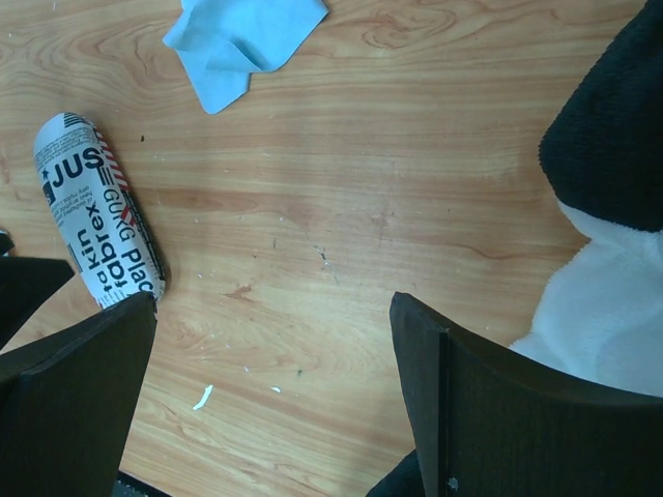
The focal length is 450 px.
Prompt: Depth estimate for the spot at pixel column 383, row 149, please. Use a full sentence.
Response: By my estimate, the spot at pixel column 383, row 149 is 24.3 cm from the camera.

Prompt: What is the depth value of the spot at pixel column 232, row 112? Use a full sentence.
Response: From the lens, the spot at pixel column 232, row 112 is about 27.6 cm away.

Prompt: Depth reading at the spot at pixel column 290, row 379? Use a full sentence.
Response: The spot at pixel column 290, row 379 has a depth from the camera of 30.0 cm.

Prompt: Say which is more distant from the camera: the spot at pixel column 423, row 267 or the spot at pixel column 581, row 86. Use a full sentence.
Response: Checking the spot at pixel column 423, row 267 against the spot at pixel column 581, row 86, the farther from the camera turns out to be the spot at pixel column 423, row 267.

